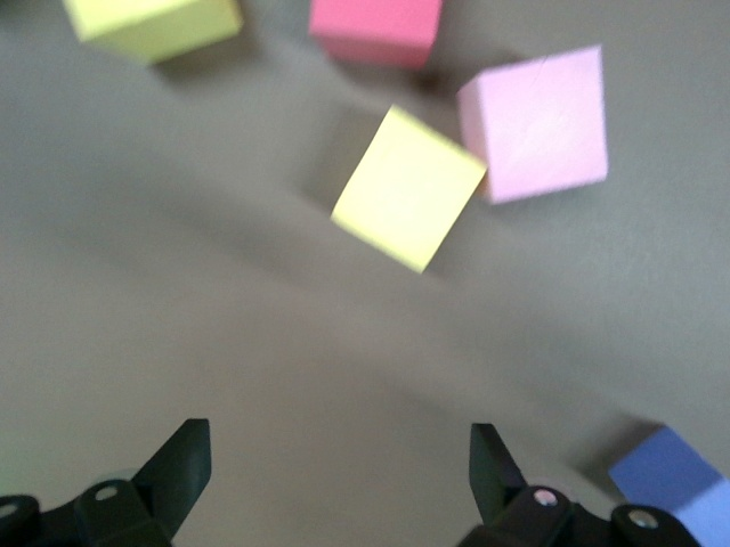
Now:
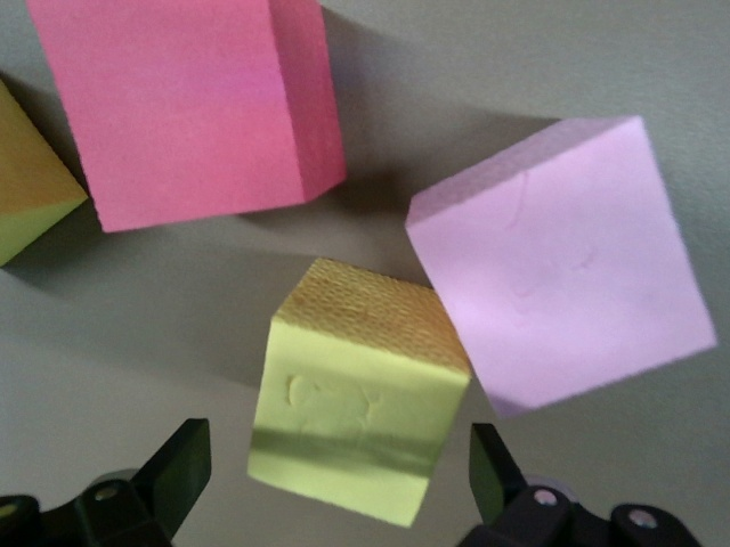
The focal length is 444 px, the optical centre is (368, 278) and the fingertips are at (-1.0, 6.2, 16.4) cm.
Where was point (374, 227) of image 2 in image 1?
[430, 104]
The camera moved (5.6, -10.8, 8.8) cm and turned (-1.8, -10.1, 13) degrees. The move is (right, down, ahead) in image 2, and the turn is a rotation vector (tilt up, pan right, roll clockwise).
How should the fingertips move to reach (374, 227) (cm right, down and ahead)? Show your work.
Match in image 1: (430, 104)
Lens distortion: small
Corrected for the turn = (430, 104) rotated by (1.8, 10.1, -13) degrees = (468, 63)
Disparity in y = 63 - 227 = -164 px
Pixels from centre = 63 - 278 = -215 px
Depth = (focal length * move down - pixels from centre * move ahead) / disparity = (444 * (-10.8) - (-215) * 8.8) / (-164) = (-4795.2 - (-1892)) / (-164) = -2903.2 / (-164) = 17.7 cm
Right of the camera = (x - centre x) * depth / focal length = (374 - 368) * 17.7 / 444 = 0.2 cm
Down from the camera = (y - centre y) * depth / focal length = (227 - 278) * 17.7 / 444 = -2.0 cm
From the fingertips = (right, down, depth) - fingertips = (0.2, -2.0, 17.7) - (-1.0, 6.2, 16.4) = (1.2, -8.2, 1.3) cm
Between the fingers? no
